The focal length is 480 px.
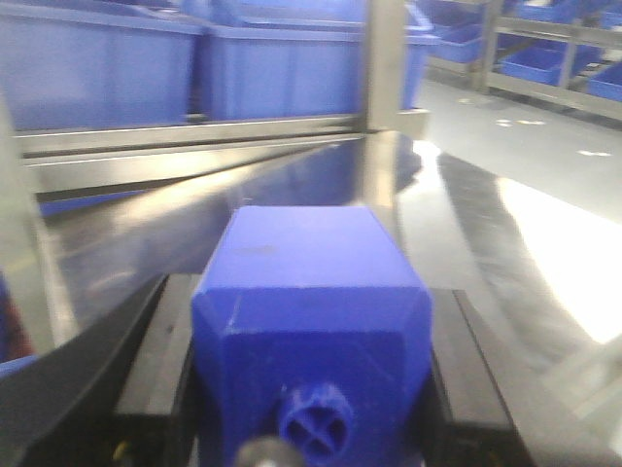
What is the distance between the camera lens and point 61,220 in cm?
63.3

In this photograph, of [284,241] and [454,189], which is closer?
[284,241]

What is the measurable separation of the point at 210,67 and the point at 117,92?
152 millimetres

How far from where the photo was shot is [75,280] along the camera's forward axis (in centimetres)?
51.2

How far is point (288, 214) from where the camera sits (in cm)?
13.4

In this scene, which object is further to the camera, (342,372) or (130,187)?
(130,187)

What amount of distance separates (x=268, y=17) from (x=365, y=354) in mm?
811

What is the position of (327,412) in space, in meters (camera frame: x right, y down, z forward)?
(0.005, 0.033, 0.081)

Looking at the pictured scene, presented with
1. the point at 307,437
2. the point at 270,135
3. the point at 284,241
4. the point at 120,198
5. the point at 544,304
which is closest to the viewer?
the point at 307,437

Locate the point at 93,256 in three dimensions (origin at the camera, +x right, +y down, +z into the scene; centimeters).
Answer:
(-23.4, 5.0, 55.4)

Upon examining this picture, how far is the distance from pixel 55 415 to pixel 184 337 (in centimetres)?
3.2

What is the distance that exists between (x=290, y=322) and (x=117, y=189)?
2.142ft

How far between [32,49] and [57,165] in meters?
0.163

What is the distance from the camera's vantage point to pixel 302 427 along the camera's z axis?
0.081 meters

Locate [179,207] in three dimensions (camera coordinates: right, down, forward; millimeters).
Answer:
(-163, -6, 657)

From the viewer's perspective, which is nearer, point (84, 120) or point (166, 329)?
point (166, 329)

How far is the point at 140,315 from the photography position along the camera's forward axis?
94 millimetres

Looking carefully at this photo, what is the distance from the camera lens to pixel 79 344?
8.3 centimetres

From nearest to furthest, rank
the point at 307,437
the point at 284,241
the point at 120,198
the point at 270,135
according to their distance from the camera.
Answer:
the point at 307,437 < the point at 284,241 < the point at 120,198 < the point at 270,135

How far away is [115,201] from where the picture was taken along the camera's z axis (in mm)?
676

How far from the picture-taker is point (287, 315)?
8.0 cm

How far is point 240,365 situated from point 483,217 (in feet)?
1.958

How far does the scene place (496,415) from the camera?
7.2cm
